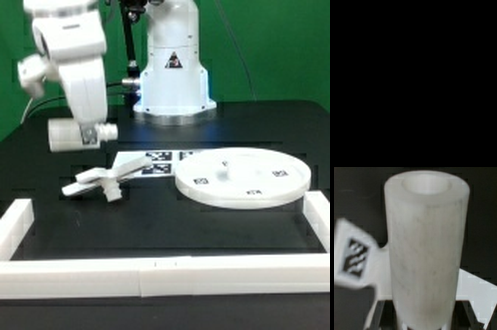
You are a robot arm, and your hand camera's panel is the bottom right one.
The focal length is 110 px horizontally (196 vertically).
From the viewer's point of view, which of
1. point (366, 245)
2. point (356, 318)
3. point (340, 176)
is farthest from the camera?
point (356, 318)

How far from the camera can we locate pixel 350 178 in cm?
15.0

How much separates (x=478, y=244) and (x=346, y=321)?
0.236 m

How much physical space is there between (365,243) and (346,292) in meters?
0.099

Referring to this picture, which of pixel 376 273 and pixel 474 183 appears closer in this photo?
pixel 376 273

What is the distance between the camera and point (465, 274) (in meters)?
0.205

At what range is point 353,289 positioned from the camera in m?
0.186

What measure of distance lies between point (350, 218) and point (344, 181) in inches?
1.09

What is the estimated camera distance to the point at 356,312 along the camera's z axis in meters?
0.195

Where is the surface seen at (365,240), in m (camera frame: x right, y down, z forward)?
(-0.053, -0.004, 0.119)

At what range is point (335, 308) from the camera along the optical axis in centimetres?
18.8

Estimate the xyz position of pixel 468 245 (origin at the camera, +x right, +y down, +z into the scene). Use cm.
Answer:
(8.8, -0.2, 19.4)

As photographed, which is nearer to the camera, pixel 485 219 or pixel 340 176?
pixel 340 176

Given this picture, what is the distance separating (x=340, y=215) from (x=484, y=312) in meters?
0.273

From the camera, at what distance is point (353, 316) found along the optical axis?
19.6cm

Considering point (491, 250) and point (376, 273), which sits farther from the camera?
point (491, 250)

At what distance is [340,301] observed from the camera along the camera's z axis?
0.614 ft

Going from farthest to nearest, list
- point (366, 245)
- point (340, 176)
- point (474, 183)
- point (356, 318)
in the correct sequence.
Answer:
point (356, 318), point (474, 183), point (340, 176), point (366, 245)

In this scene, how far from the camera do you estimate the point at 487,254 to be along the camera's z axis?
0.202 m

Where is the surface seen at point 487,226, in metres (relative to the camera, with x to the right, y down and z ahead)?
(0.118, -0.019, 0.191)

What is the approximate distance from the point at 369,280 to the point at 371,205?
6.4cm

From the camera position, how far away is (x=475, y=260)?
20.2 cm

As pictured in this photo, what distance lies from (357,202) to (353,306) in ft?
0.325
